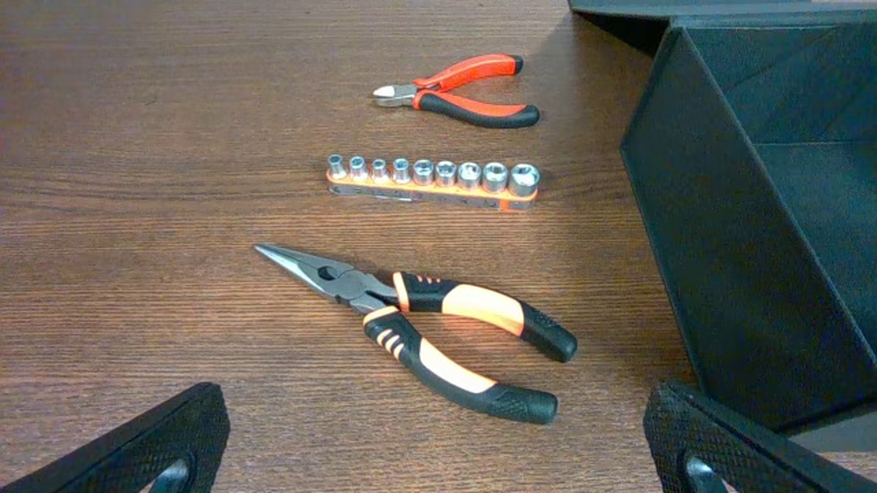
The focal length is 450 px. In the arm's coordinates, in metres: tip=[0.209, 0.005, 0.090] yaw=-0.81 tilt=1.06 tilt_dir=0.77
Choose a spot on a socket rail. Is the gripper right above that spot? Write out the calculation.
Socket rail: at (432, 178)
Spot straight below the gripper: (440, 474)
Offset right in the image ≈ -0.006 m
Offset up in the image ≈ 0.149 m
Image right, in the arm's axes = (cos(yaw), sin(yaw)) = (cos(-0.81), sin(-0.81)) = (0.689, -0.724)
Image up, in the arm's axes = (-sin(yaw), cos(yaw)) = (0.724, 0.689)
Move = offset right × image right + offset up × image up = -0.006 × (0.689, -0.724) + 0.149 × (0.724, 0.689) = (0.104, 0.107) m
Target = tip + move = (0.209, 0.005) + (0.104, 0.107) = (0.313, 0.112) m
Distance to move = √(0.104² + 0.107²) = 0.149 m
Lined up (within 0.02 m)? 0.149 ≥ 0.02, so no
